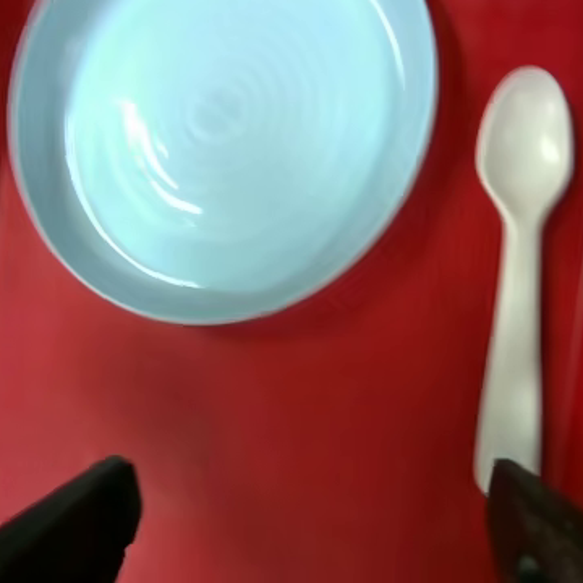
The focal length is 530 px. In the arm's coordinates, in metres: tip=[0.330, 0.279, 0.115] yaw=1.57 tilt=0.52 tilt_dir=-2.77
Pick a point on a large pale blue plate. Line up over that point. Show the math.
Large pale blue plate: pixel (221, 119)
Going straight down, the gripper lands at: (371, 389)
Gap right in the picture ≈ -0.066 m
Gap up in the picture ≈ 0.118 m
Picture right, in the arm's axes = (cos(yaw), sin(yaw)) = (cos(1.57), sin(1.57)) = (0.001, 1.000)
Picture up, in the arm's axes = (-sin(yaw), cos(yaw)) = (-1.000, 0.001)
Move = gap right * picture right + gap up * picture up = -0.066 * (0.001, 1.000) + 0.118 * (-1.000, 0.001) = (-0.118, -0.066) m
Target = tip + move = (0.330, 0.279) + (-0.118, -0.066) = (0.212, 0.213) m
Distance to move = sqrt((-0.118)^2 + (-0.066)^2) = 0.135 m
Lined up before the move (within 0.02 m)? 0.135 >= 0.02, so no
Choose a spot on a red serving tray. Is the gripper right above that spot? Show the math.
Red serving tray: pixel (289, 420)
Going straight down, the gripper lands at: (371, 389)
Gap right in the picture ≈ -0.034 m
Gap up in the picture ≈ -0.014 m
Picture right, in the arm's axes = (cos(yaw), sin(yaw)) = (cos(1.57), sin(1.57)) = (0.001, 1.000)
Picture up, in the arm's axes = (-sin(yaw), cos(yaw)) = (-1.000, 0.001)
Move = gap right * picture right + gap up * picture up = -0.034 * (0.001, 1.000) + (-0.014) * (-1.000, 0.001) = (0.014, -0.034) m
Target = tip + move = (0.330, 0.279) + (0.014, -0.034) = (0.344, 0.245) m
Distance to move = sqrt(0.014^2 + (-0.034)^2) = 0.037 m
Lined up (within 0.02 m)? 0.037 >= 0.02, so no
